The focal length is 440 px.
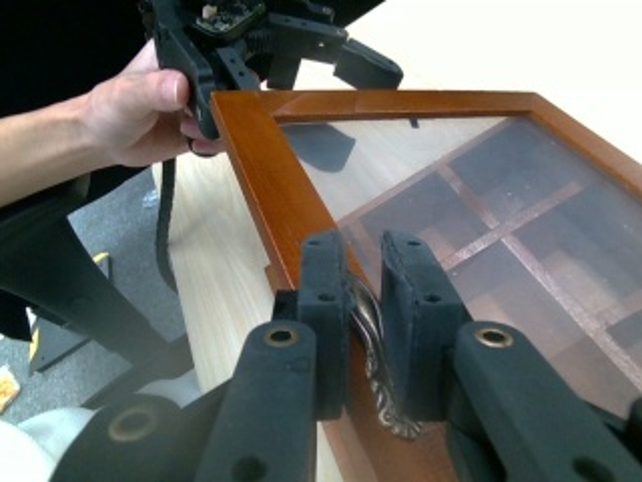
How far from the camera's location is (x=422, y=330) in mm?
78

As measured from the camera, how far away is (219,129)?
0.19 metres

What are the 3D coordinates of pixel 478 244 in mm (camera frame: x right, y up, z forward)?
(66, -1, 182)

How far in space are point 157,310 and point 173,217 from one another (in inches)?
43.69

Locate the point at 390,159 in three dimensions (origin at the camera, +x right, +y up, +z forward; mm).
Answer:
(33, 39, 209)

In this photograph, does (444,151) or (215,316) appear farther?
(215,316)

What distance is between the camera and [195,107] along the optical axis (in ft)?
0.72

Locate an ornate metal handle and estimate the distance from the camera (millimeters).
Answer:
[376, 362], 99 millimeters

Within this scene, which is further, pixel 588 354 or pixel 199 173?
pixel 199 173

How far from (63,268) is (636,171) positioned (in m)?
0.49

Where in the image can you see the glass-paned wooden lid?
(273, 181)

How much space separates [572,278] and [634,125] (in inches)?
7.12

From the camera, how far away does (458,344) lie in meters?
0.07

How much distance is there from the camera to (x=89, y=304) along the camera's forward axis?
0.49 m

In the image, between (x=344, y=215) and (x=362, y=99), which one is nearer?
(x=344, y=215)

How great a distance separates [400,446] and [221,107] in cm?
16.2

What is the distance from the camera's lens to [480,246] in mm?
182

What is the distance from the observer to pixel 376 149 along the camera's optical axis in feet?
0.69

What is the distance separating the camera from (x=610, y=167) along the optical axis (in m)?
0.24
